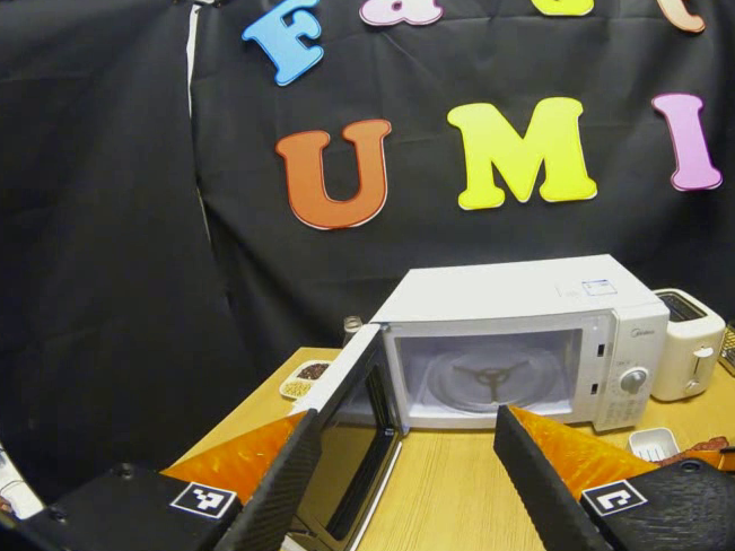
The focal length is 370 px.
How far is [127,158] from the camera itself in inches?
28.32

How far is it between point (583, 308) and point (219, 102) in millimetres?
1019

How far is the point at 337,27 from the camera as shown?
2.472ft

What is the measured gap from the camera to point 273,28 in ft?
2.53

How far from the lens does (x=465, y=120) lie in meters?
0.76

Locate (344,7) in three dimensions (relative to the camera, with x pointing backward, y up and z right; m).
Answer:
(-0.730, 0.827, -0.098)

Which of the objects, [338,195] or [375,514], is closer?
[375,514]

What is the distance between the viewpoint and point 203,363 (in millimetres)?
904

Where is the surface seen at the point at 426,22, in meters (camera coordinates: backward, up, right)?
(-0.701, 0.737, 0.123)

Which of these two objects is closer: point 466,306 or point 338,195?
point 466,306

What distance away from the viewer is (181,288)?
33.93 inches

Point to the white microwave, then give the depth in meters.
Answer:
(525, 342), 0.622 meters

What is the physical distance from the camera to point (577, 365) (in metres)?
0.41

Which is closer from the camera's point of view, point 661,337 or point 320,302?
point 661,337

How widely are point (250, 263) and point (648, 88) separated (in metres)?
1.19

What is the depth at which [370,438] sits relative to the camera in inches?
18.21

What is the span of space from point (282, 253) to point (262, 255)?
0.195ft

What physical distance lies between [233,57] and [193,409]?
1.13 m

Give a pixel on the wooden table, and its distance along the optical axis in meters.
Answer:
(453,522), 0.337 meters
